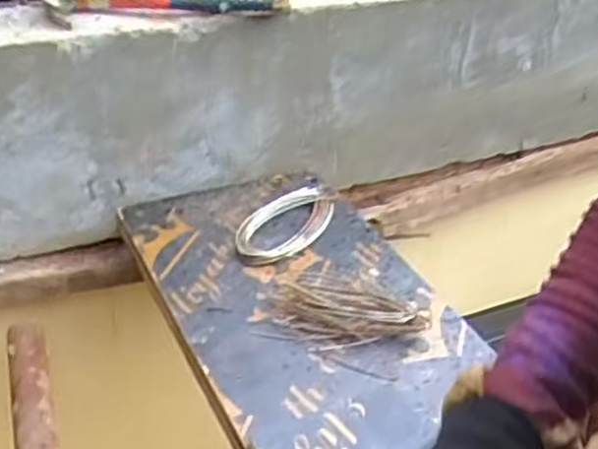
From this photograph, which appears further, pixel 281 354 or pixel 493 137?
pixel 493 137

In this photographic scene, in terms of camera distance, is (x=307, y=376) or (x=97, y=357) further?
(x=97, y=357)

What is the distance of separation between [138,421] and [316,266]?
40.4cm

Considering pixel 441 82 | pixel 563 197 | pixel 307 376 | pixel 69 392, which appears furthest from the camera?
pixel 563 197

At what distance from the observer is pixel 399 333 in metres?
0.80

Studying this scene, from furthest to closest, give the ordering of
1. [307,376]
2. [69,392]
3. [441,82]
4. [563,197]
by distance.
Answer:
[563,197], [441,82], [69,392], [307,376]

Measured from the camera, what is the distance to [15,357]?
2.931 ft

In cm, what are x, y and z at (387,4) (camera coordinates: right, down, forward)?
(12.7, -31.6, 103.9)

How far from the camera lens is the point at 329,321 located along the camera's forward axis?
80.1cm

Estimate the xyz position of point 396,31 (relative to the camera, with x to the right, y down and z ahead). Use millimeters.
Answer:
(142, -280, 1047)

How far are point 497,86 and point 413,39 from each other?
0.688ft

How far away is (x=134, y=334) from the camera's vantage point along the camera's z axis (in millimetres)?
1035

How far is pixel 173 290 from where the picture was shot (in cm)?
84.0

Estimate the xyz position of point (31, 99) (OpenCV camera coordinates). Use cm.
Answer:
(-33.1, -15.4, 88.7)

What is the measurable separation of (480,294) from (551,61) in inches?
20.22

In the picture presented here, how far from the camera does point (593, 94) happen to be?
1281 mm

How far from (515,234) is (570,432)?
1.11 m

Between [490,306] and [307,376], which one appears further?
[490,306]

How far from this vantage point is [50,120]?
913mm

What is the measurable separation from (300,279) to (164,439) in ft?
1.38

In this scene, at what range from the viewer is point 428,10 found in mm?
1074

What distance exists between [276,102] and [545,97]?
0.51 metres

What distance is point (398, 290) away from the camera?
87.2 centimetres
